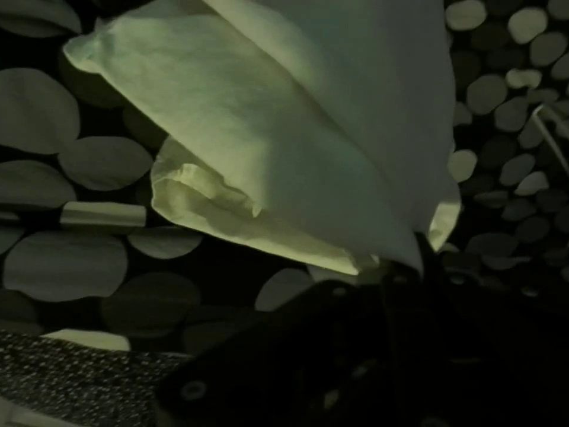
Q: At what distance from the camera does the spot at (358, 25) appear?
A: 6.1 in.
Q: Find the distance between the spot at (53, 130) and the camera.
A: That's 19.4 in.
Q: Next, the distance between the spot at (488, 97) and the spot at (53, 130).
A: ~20.4 in
